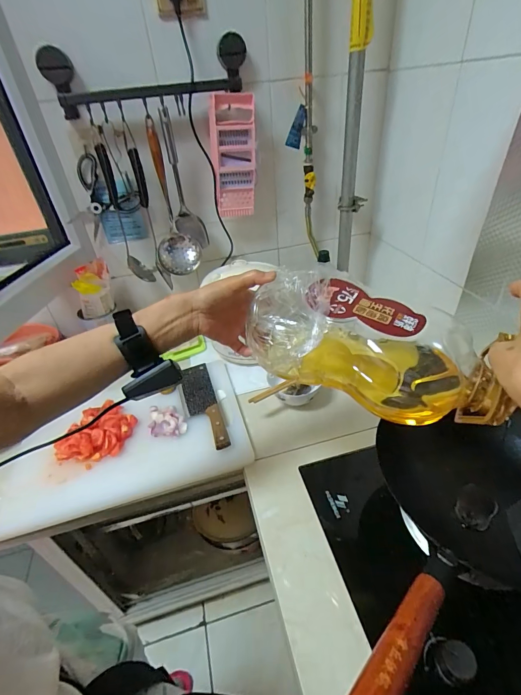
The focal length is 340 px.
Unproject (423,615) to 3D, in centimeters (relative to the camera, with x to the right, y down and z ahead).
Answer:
(15.6, 25.5, 32.9)

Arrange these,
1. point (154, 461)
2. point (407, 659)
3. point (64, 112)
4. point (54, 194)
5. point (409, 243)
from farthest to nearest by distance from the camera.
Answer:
point (409, 243) > point (54, 194) > point (64, 112) > point (154, 461) > point (407, 659)

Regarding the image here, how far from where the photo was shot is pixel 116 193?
2.900 ft

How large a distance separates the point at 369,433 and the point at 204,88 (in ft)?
2.791

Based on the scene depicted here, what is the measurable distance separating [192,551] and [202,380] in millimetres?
747

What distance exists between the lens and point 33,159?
0.838 m

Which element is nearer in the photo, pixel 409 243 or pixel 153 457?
pixel 153 457

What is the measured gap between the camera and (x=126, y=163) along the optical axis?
826 mm

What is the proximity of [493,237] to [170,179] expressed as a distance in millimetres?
988

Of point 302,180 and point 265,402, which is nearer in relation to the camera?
point 265,402

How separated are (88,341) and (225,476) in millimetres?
413

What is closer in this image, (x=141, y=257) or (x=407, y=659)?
(x=407, y=659)

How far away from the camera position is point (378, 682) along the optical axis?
0.933ft

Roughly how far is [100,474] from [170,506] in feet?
1.133

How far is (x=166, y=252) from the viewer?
92.5 cm

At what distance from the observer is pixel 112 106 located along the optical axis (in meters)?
0.774

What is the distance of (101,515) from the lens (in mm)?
659

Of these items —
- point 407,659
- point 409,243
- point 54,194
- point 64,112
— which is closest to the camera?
point 407,659

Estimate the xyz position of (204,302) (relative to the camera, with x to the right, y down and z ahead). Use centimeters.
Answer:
(-6.9, -5.5, 42.6)

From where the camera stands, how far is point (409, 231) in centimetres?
107.0

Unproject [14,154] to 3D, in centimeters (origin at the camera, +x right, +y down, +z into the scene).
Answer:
(-59.5, -46.7, 83.4)

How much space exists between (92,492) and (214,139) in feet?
2.726

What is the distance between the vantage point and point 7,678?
207mm
